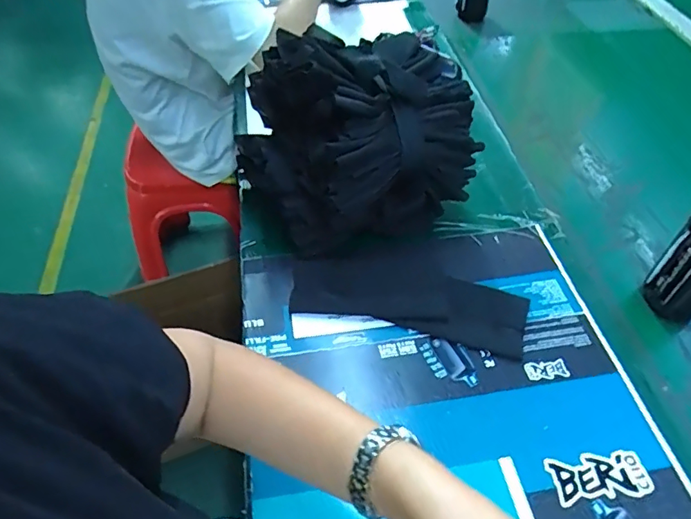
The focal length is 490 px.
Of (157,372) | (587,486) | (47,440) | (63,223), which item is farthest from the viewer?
(63,223)

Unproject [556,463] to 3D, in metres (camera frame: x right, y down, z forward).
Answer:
(0.187, 0.181, 0.434)

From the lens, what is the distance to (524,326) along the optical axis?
52.2cm

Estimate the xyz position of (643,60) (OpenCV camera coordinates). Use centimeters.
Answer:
(59.5, -39.8, 97.8)

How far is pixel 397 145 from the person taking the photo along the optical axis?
0.484 m

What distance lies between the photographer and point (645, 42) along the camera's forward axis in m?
0.958

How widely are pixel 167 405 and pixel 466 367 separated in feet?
1.014

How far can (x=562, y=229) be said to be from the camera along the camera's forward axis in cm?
61.0

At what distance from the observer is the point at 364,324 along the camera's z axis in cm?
52.5

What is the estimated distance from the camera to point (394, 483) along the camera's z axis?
0.880 feet

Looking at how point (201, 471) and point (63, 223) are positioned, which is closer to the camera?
point (201, 471)

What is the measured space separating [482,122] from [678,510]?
497 millimetres

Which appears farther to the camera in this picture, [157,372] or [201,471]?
[201,471]

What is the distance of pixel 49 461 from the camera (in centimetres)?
19.9

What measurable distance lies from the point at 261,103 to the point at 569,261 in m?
0.408

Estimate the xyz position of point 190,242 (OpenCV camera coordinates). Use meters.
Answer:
(-0.445, -0.049, 1.406)

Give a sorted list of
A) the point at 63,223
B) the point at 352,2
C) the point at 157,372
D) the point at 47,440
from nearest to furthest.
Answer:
the point at 47,440
the point at 157,372
the point at 352,2
the point at 63,223

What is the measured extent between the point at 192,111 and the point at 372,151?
623 millimetres

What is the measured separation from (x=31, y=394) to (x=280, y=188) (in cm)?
37.2

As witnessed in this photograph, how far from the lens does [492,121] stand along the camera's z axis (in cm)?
70.8

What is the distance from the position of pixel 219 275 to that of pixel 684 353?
83.4 cm

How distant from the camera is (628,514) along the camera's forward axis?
40.9 centimetres

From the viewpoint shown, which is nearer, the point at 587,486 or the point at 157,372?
the point at 157,372
